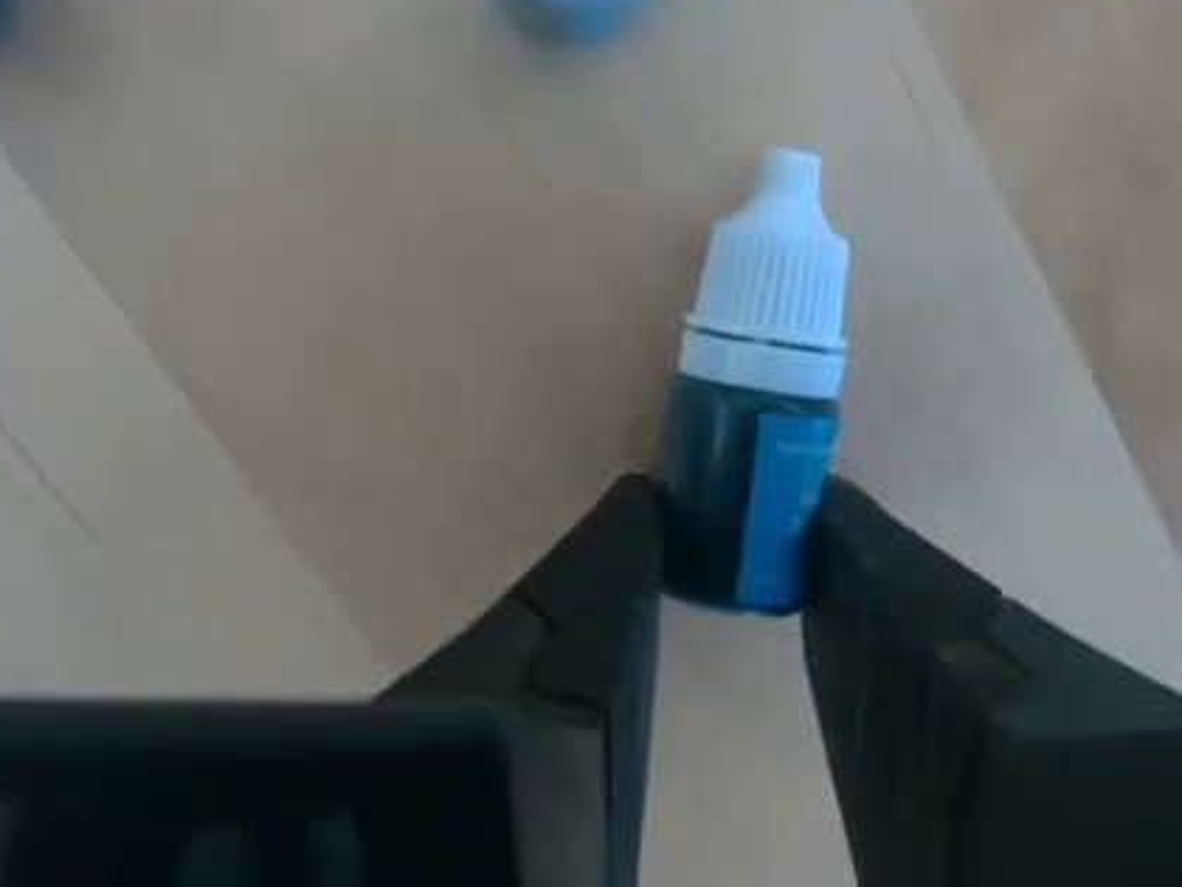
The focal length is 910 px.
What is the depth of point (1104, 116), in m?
0.108
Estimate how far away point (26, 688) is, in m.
0.102
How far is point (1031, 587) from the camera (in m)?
0.118
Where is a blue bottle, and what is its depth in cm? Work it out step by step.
Location: (764, 350)
Edge pixels: (716, 606), (806, 153)
Span in the image = sqrt((806 - 716)**2 + (606 - 153)**2) = 462 px
True span ~ 5.0 cm
Depth = focal length * true span / span in the image = 910 * 5.0 / 462 = 9.8 cm
